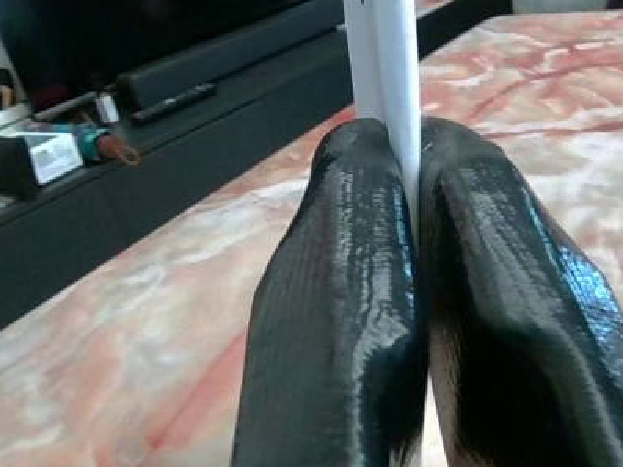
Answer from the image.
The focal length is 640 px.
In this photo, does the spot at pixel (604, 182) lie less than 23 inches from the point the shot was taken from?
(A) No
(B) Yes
(B)
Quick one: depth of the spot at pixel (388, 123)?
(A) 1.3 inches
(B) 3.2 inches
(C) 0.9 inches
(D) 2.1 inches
(B)
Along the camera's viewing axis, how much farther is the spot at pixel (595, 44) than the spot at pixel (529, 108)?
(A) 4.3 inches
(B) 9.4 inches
(A)
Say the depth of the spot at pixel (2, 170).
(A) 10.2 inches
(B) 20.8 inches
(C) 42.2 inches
(C)
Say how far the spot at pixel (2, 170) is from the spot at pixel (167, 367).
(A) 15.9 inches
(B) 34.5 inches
(B)
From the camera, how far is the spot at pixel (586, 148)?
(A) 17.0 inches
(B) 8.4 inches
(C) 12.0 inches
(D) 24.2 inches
(A)
